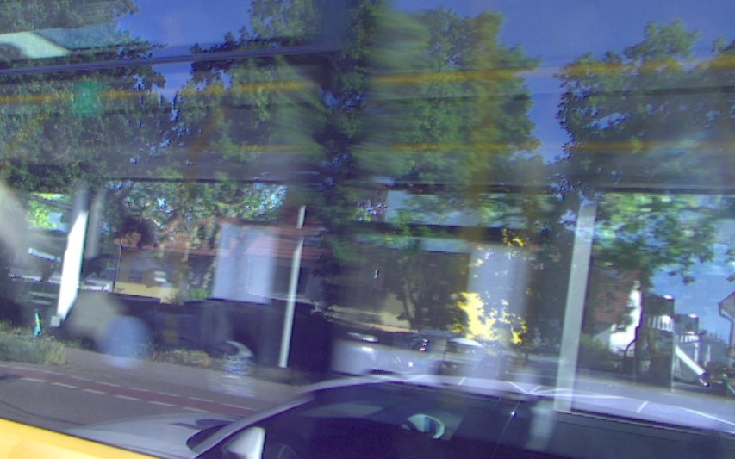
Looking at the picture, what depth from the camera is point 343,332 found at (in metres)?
1.71

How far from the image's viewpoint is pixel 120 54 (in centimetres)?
200

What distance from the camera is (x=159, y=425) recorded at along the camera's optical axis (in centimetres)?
371

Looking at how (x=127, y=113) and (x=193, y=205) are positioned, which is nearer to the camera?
(x=193, y=205)

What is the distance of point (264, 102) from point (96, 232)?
170 cm

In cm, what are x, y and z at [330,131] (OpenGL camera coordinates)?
(-9, 20, -189)

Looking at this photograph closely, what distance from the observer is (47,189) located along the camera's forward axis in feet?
18.0

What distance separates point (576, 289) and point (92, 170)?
293 centimetres

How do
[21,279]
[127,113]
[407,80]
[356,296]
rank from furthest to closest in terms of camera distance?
[21,279]
[127,113]
[407,80]
[356,296]

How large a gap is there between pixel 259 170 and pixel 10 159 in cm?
144

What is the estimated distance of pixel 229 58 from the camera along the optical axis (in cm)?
195

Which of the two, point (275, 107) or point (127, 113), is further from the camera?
point (127, 113)

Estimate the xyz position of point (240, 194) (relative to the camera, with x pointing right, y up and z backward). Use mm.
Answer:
(-582, 158, -3896)

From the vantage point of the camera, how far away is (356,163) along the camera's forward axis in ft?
5.96

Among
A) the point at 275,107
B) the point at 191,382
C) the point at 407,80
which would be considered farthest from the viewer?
the point at 275,107

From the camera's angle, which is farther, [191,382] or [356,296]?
[191,382]

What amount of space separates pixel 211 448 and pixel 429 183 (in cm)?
162

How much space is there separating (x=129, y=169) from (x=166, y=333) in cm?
148

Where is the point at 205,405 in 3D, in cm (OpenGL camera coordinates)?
(-78, -82, -404)

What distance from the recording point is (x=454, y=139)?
13.0 ft

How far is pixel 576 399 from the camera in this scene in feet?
13.4

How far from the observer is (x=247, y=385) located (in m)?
4.47

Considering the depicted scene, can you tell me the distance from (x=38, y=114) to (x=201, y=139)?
137cm
